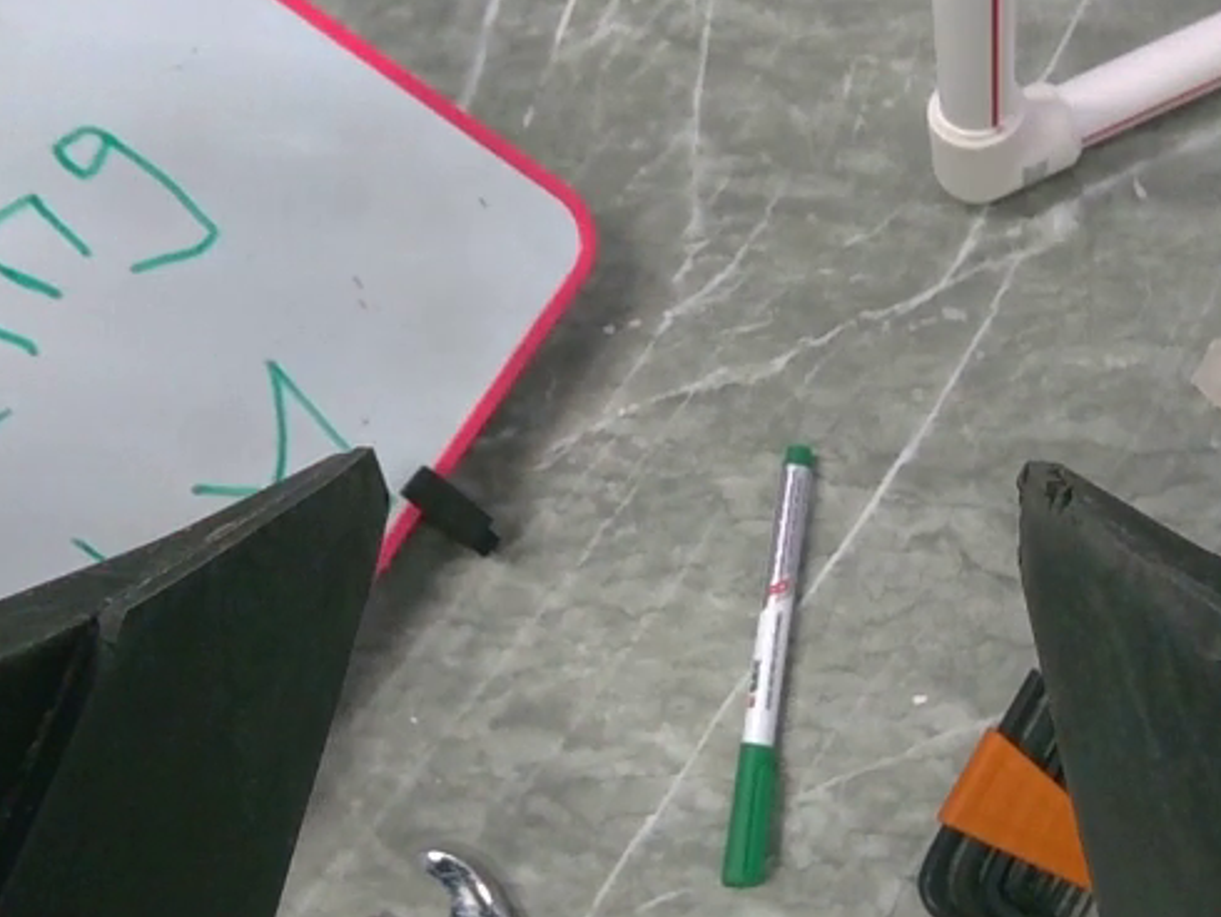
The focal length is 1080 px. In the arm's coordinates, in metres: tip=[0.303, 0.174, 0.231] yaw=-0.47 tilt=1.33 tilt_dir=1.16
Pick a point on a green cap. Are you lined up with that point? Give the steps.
Green cap: at (748, 845)
Spot straight below the gripper: (878, 710)
Gap right in the image ≈ -0.040 m
Gap up in the image ≈ -0.040 m
Image right, in the arm's axes = (cos(yaw), sin(yaw)) = (cos(-0.47), sin(-0.47)) = (0.892, -0.453)
Image up, in the arm's axes = (-sin(yaw), cos(yaw)) = (0.453, 0.892)
Move = gap right × image right + gap up × image up = -0.040 × (0.892, -0.453) + (-0.040) × (0.453, 0.892) = (-0.054, -0.018) m
Goal = tip + move = (0.303, 0.174) + (-0.054, -0.018) = (0.249, 0.156) m
Length of the move = √((-0.054)² + (-0.018)²) = 0.057 m
Lined up (within 0.02 m)? 0.057 ≥ 0.02, so no
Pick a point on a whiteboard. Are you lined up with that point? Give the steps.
Whiteboard: at (103, 255)
Spot straight below the gripper: (878, 710)
Gap right in the image ≈ -0.238 m
Gap up in the image ≈ 0.137 m
Image right, in the arm's axes = (cos(yaw), sin(yaw)) = (cos(-0.47), sin(-0.47)) = (0.892, -0.453)
Image up, in the arm's axes = (-sin(yaw), cos(yaw)) = (0.453, 0.892)
Move = gap right × image right + gap up × image up = -0.238 × (0.892, -0.453) + 0.137 × (0.453, 0.892) = (-0.150, 0.230) m
Goal = tip + move = (0.303, 0.174) + (-0.150, 0.230) = (0.153, 0.404) m
Length of the move = √((-0.150)² + 0.230²) = 0.275 m
Lined up (within 0.02 m)? 0.275 ≥ 0.02, so no
